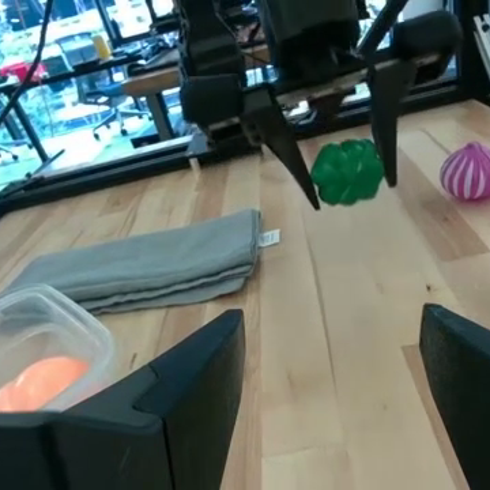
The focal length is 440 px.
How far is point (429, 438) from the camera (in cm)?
21.7
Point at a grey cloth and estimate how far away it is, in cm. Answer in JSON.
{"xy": [183, 266], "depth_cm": 38.9}
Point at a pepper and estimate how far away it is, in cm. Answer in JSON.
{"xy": [346, 169], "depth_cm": 28.7}
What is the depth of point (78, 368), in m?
0.210
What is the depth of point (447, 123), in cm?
58.6
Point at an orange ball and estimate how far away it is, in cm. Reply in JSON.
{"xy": [53, 373], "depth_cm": 20.7}
